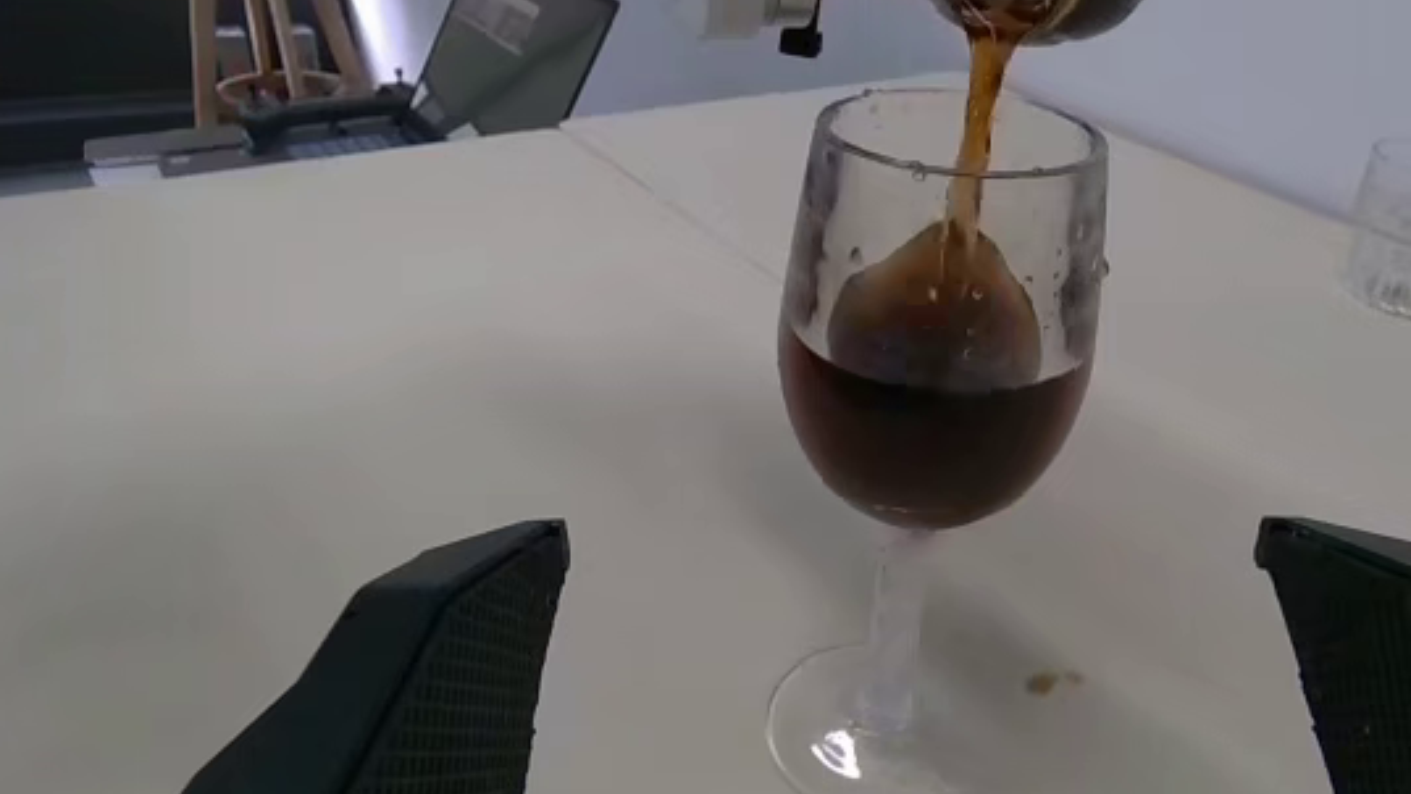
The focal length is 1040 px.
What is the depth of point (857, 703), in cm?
30.5
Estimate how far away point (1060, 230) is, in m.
0.20
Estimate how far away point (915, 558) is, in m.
0.26
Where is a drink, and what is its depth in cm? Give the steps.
Position in the image: (931, 458)
Edges: (792, 420), (1058, 451)
Span in the image = sqrt((1058 - 792)^2 + (451 - 420)^2) = 268 px
Actual span ≈ 5.9 cm
Depth = focal length * actual span / span in the image = 1040 * 5.9 / 268 = 22.9 cm
